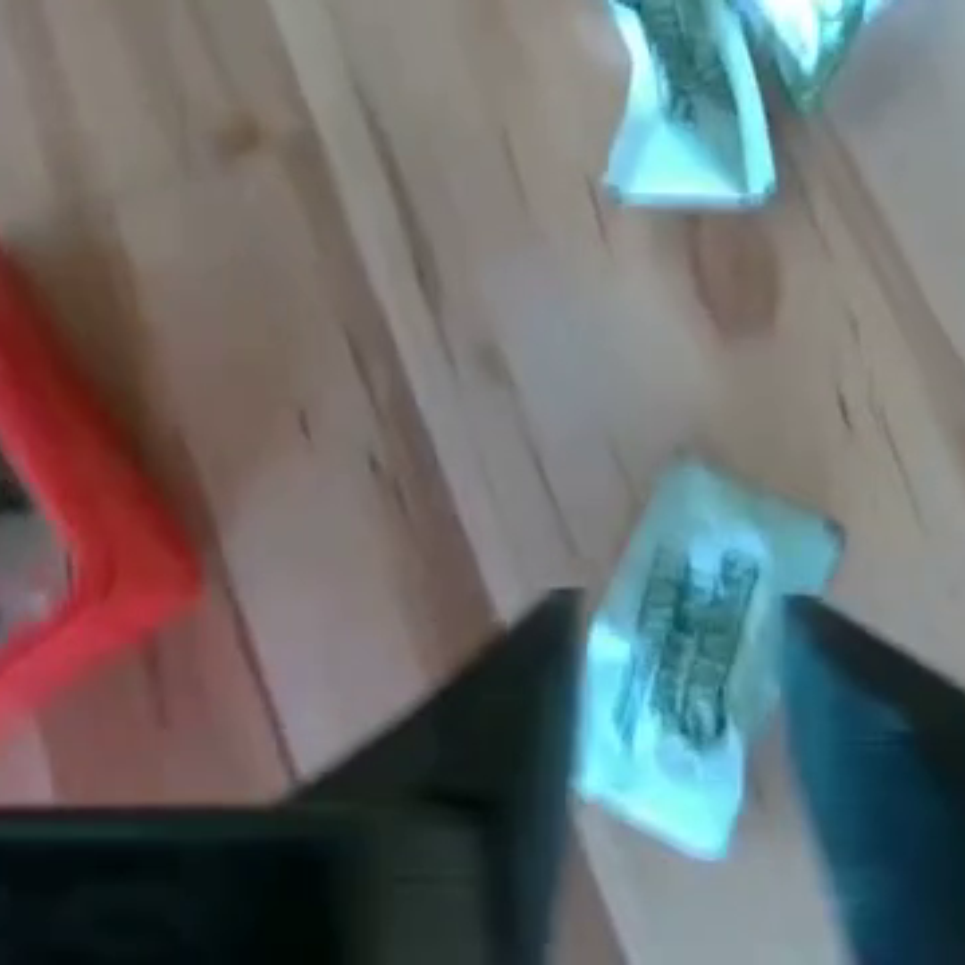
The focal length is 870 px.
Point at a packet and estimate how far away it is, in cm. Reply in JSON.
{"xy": [730, 550], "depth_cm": 14.0}
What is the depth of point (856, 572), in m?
0.162
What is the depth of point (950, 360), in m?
0.166
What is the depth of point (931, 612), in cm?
16.0
